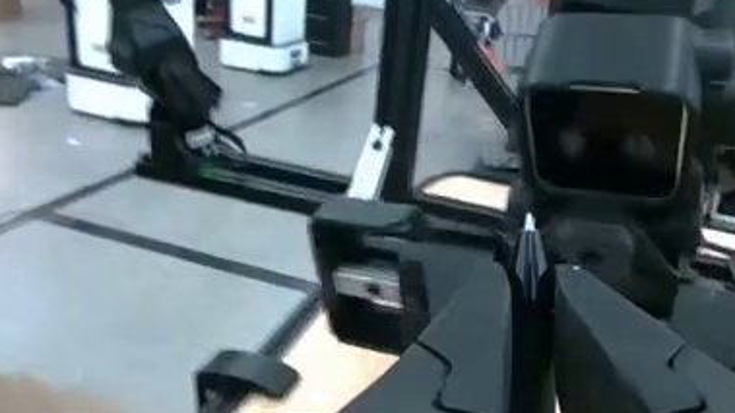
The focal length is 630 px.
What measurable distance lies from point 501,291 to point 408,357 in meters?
0.023

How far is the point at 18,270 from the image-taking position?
6.774 feet

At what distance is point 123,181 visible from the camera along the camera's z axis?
8.896 ft

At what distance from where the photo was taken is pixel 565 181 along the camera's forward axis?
0.184m

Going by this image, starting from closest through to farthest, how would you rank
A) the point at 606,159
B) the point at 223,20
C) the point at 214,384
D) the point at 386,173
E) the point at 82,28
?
the point at 606,159 < the point at 214,384 < the point at 386,173 < the point at 82,28 < the point at 223,20

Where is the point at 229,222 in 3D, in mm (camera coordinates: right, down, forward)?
(-499, 55, 2435)

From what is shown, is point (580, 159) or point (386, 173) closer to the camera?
point (580, 159)

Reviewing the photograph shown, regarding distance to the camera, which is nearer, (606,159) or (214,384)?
(606,159)

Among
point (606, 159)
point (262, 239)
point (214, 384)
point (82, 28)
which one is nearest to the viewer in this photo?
point (606, 159)

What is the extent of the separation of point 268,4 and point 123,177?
1.635 m

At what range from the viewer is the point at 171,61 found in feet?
2.075

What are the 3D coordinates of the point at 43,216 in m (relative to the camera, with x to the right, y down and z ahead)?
(-1.125, 0.030, 2.397)

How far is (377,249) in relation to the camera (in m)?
0.204

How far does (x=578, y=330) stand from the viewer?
77mm

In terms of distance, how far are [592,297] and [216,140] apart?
655mm

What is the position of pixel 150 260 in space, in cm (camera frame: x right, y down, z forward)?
(-69.1, 17.3, 216.2)

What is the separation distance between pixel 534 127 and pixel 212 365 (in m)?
0.314

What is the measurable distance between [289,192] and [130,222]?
6.191 ft

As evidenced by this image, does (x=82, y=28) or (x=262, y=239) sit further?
(x=82, y=28)

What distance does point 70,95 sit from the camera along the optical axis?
342.4cm

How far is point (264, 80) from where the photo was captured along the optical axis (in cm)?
411.7

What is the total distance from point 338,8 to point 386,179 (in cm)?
394.3

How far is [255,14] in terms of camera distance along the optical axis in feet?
12.905
